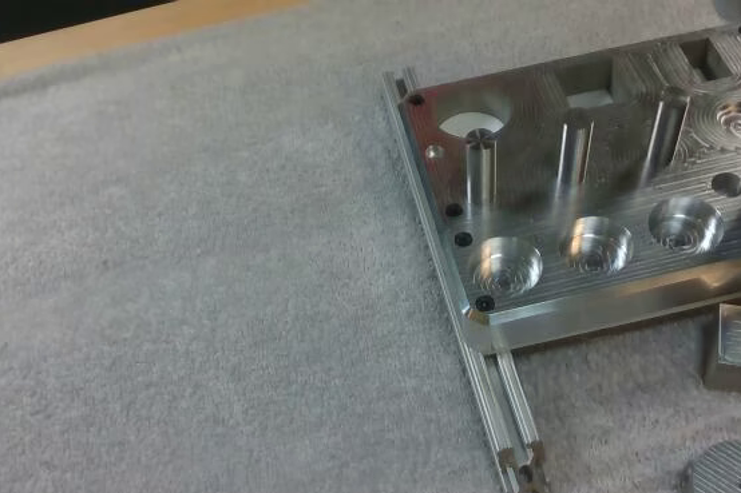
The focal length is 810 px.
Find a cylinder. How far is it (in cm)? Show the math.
Location: (479, 139)
Endpoints: (480, 128), (480, 205)
Span in the image = 205 - 128 = 77 px
True span ≈ 4.5 cm
Depth = focal length × true span / span in the image = 810 × 4.5 / 77 = 47.3 cm
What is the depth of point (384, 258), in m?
0.524
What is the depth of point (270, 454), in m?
0.454
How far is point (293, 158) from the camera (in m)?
0.575
